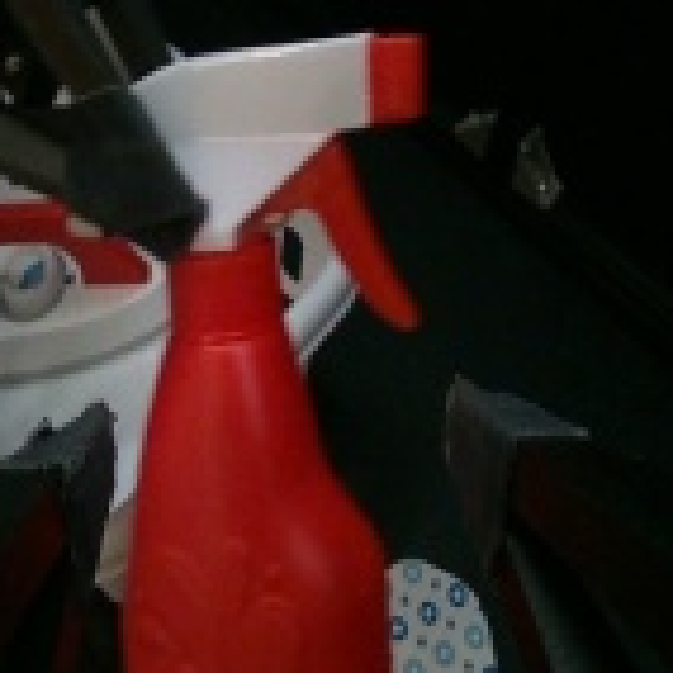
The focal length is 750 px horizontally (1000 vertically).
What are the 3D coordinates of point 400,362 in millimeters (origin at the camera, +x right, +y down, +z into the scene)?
(39, 12, 478)

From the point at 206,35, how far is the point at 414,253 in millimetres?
235

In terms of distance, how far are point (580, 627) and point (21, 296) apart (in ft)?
1.297

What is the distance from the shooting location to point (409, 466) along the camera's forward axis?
1.455ft

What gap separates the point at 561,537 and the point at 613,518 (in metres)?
0.014

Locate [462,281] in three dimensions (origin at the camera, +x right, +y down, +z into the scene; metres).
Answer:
(0.082, -0.027, 0.511)

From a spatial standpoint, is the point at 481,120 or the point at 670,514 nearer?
the point at 670,514

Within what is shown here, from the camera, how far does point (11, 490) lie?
102 mm

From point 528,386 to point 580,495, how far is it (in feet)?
1.250

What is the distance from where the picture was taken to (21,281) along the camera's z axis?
1.445 feet

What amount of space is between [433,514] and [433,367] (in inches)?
3.03

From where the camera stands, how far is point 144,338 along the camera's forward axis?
1.516ft

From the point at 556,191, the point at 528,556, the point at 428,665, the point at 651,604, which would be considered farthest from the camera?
the point at 556,191

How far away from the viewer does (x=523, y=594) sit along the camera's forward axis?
0.124 m

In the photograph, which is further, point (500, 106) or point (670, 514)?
point (500, 106)

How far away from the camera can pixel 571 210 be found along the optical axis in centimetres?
52.2

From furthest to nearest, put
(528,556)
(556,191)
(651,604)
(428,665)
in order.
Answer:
(556,191), (428,665), (528,556), (651,604)

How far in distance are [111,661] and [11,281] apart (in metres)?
0.186

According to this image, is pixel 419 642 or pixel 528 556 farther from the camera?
pixel 419 642

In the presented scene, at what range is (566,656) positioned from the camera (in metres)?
0.117

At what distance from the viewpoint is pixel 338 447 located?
1.467ft

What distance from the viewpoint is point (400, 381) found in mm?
471

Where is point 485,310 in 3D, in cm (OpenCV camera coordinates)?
(9.6, -1.3, 50.1)
